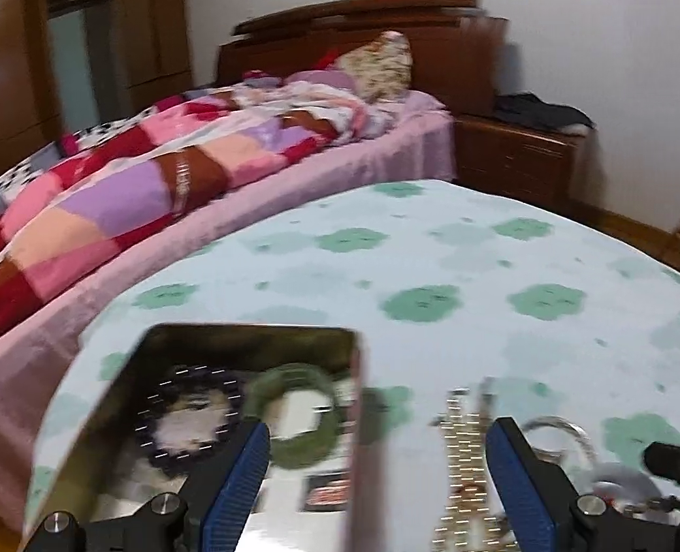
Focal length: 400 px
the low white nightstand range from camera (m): not found
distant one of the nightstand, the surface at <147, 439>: nightstand
